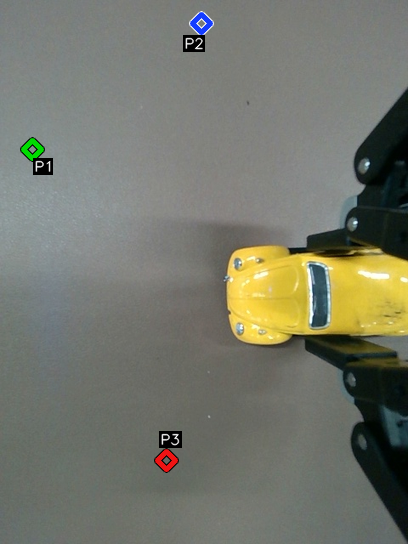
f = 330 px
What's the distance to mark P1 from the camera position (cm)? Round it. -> 17 cm
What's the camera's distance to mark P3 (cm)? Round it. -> 16 cm
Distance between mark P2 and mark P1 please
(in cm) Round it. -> 12 cm
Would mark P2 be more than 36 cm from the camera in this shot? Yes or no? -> no
